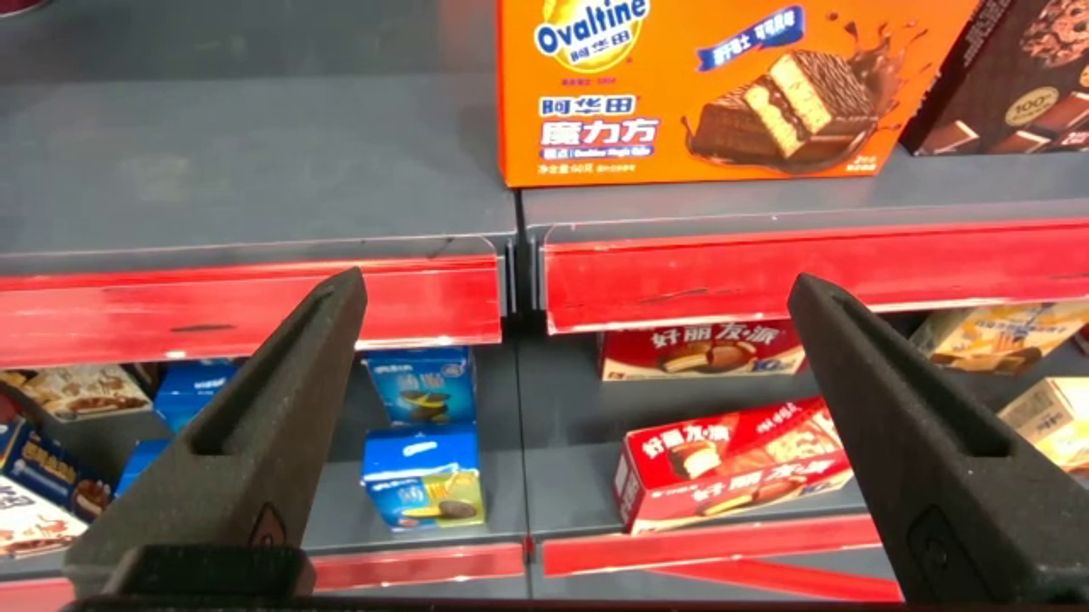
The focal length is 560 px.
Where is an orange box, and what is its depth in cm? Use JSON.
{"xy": [693, 90], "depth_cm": 21.8}
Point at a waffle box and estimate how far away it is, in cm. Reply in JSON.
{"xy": [708, 468], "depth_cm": 48.4}
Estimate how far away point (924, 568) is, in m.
0.08
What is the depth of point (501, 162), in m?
0.24
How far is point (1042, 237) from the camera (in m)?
0.24
